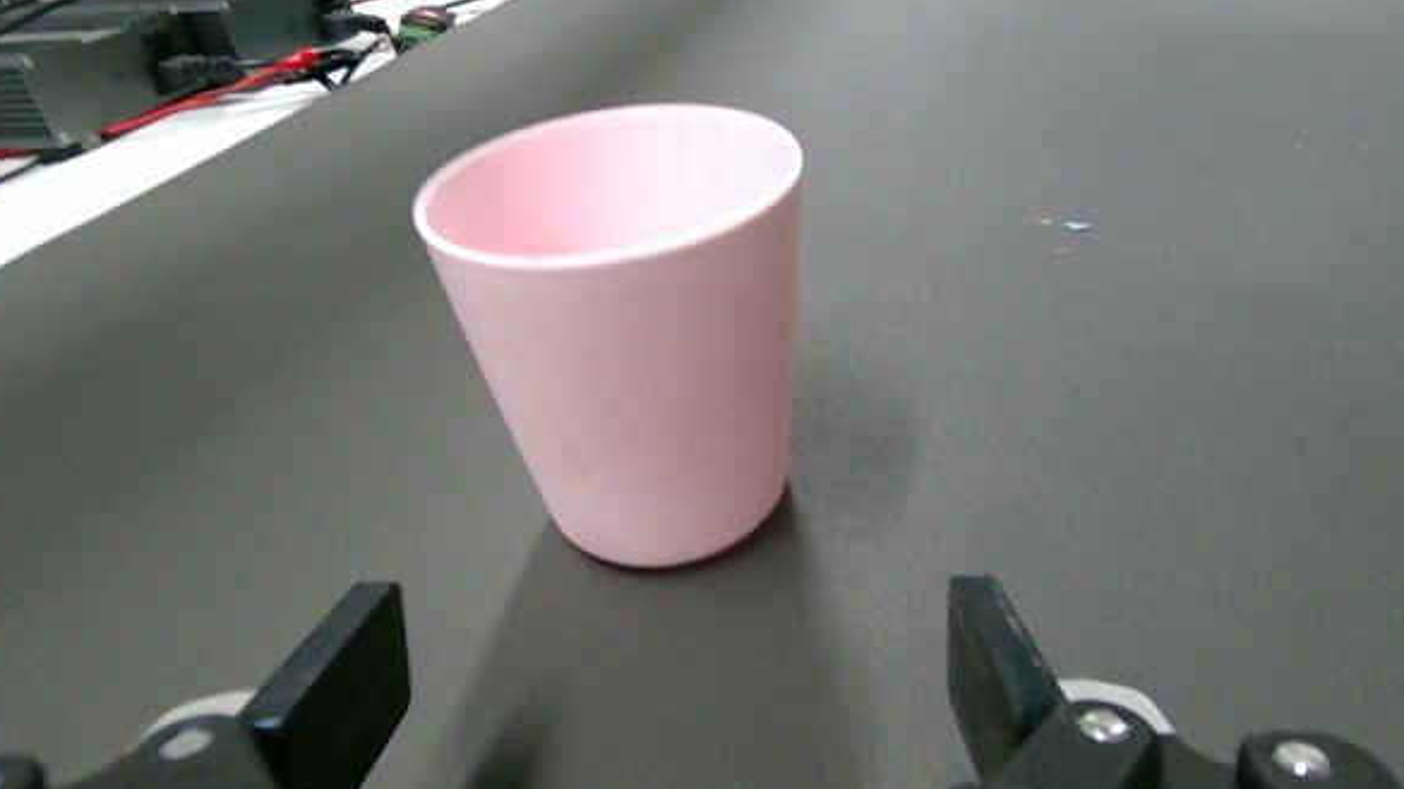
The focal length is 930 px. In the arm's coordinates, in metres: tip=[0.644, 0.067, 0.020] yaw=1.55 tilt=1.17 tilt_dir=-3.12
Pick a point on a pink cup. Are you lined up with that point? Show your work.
Pink cup: pixel (656, 384)
Spot straight below the gripper: (696, 702)
Offset right in the picture ≈ 0.000 m
Offset up in the picture ≈ 0.026 m
Picture right, in the arm's axes = (cos(yaw), sin(yaw)) = (cos(1.55), sin(1.55)) = (0.021, 1.000)
Picture up, in the arm's axes = (-sin(yaw), cos(yaw)) = (-1.000, 0.021)
Move = offset right · picture right + offset up · picture up = 0.000 · (0.021, 1.000) + 0.026 · (-1.000, 0.021) = (-0.026, 0.001) m
Goal = tip + move = (0.644, 0.067) + (-0.026, 0.001) = (0.618, 0.068) m
Distance to move = √((-0.026)² + 0.001²) = 0.026 m
Lined up (within 0.02 m)? 0.026 ≥ 0.02, so no
